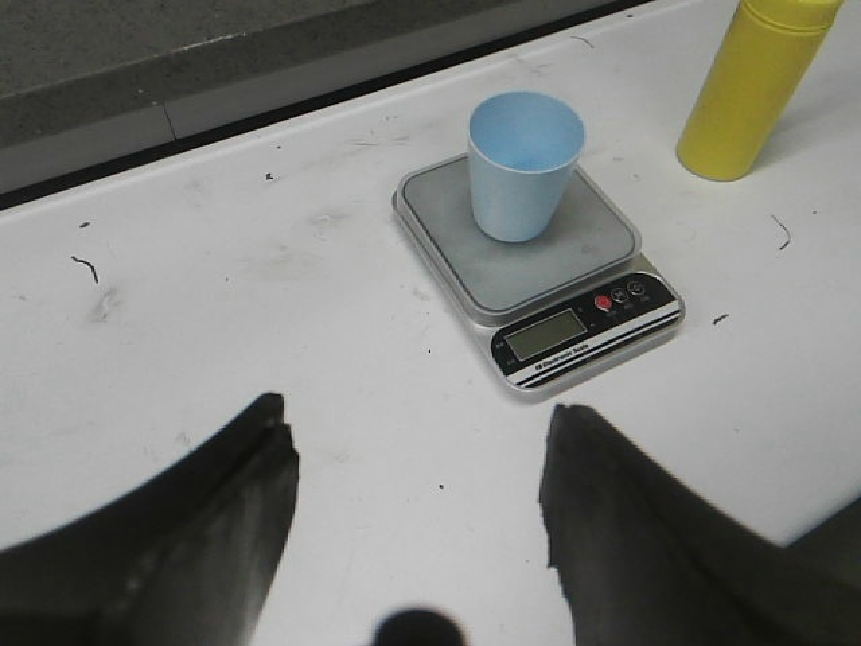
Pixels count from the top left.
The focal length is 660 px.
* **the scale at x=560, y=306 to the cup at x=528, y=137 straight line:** 11.9 centimetres
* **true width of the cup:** 6.6 centimetres
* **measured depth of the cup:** 46.0 centimetres
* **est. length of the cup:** 9.9 centimetres
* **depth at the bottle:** 45.1 centimetres
